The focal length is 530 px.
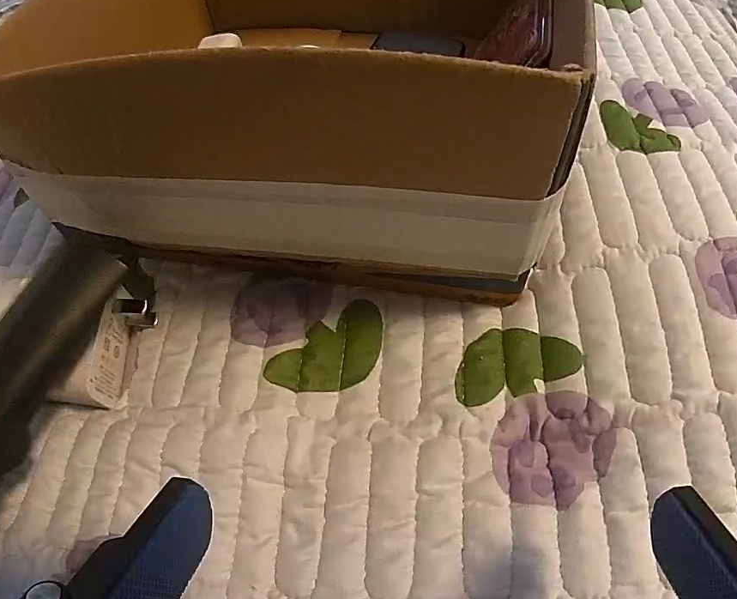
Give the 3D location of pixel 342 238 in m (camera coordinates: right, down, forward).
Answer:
(-0.008, -0.020, 0.171)

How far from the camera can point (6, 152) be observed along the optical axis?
0.523 ft

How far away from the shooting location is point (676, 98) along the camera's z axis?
0.741ft

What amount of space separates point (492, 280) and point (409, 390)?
0.155 feet

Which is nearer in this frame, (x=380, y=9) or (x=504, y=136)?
(x=504, y=136)

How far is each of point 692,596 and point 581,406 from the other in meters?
0.087

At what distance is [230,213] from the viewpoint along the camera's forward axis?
0.168 m

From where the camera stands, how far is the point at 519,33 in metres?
0.190

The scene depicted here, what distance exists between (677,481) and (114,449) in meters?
0.189

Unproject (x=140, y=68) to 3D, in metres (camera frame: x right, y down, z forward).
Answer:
(-0.060, -0.060, 0.119)

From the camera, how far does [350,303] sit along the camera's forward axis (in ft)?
0.653

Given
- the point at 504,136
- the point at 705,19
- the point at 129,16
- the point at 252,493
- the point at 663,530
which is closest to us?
the point at 663,530

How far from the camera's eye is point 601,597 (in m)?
0.121

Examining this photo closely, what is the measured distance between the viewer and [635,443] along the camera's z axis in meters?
0.143

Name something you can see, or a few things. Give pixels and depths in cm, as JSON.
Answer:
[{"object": "small white charger", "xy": [105, 366], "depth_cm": 17.8}]

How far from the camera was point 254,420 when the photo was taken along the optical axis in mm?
177

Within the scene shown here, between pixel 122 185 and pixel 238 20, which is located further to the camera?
pixel 238 20

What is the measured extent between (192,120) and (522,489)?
5.60 inches
